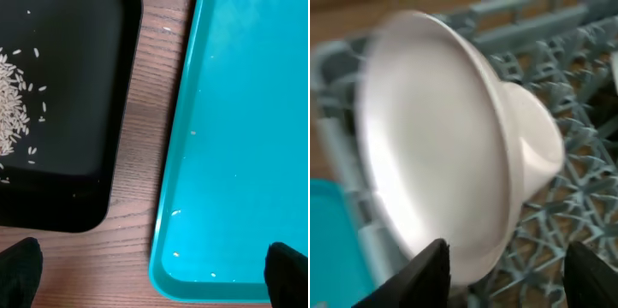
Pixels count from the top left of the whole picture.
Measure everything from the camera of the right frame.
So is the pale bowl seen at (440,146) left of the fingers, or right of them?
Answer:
left
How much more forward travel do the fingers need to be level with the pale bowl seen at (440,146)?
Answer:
0.108 meters
